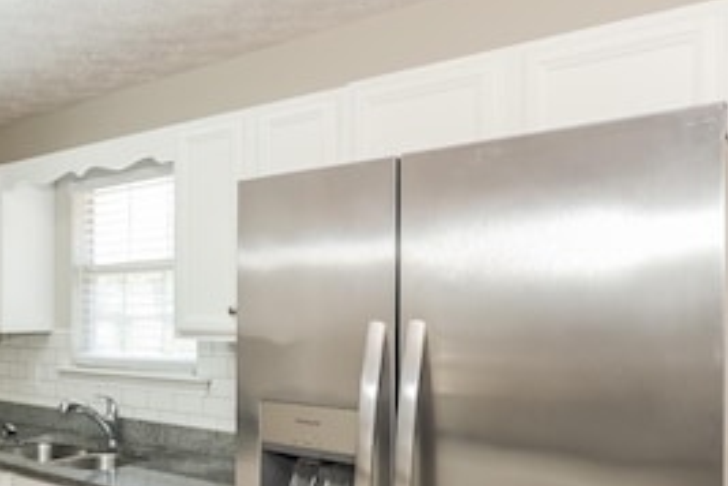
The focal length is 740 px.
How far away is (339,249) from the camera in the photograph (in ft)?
5.61

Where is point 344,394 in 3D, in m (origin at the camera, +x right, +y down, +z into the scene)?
(-0.05, 0.34, 1.66)

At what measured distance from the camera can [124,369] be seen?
10.5 feet

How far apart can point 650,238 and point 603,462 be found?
39 centimetres

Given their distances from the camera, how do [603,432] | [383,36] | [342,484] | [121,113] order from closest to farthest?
[603,432] < [342,484] < [383,36] < [121,113]

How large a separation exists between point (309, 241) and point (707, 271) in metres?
0.75

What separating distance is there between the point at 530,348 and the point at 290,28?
1.71m

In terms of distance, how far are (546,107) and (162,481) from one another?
167 cm

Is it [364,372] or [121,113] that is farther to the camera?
[121,113]

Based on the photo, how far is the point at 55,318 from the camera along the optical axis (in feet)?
11.3

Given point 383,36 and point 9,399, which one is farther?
point 9,399

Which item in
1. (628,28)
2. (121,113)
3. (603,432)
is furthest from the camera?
(121,113)

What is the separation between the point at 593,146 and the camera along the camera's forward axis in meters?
1.51

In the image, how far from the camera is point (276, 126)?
2537mm

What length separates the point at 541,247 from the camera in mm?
1521

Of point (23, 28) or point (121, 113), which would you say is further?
point (121, 113)

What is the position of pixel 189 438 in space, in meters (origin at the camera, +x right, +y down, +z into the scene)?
(-0.73, 0.82, 2.99)

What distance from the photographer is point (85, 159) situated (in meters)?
2.99

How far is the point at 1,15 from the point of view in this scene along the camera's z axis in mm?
2356

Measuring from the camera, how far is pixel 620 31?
2.21 meters

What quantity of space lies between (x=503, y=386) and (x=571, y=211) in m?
0.34

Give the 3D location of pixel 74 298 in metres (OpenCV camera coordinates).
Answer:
(-1.41, 0.27, 3.41)

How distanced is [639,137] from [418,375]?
1.87ft
